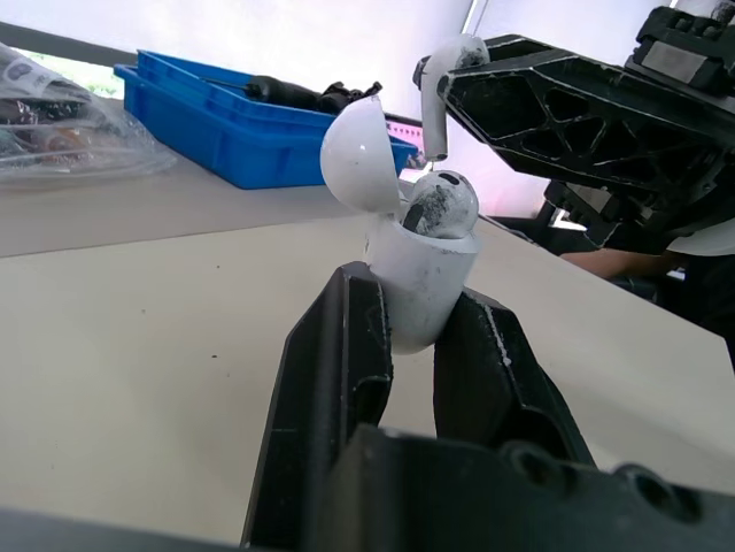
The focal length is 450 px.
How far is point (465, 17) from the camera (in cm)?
124.3
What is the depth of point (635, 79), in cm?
9.8
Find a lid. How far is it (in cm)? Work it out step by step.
Location: (358, 166)
Edge pixels: (345, 107), (367, 210)
Apparent size = sqrt((367 - 345)^2 + (210 - 107)^2) = 105 px
Actual size ≈ 1.8 cm
Distance from the camera = focal length * actual size / apparent size = 450 * 1.8 / 105 = 7.7 cm
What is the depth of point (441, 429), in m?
0.08
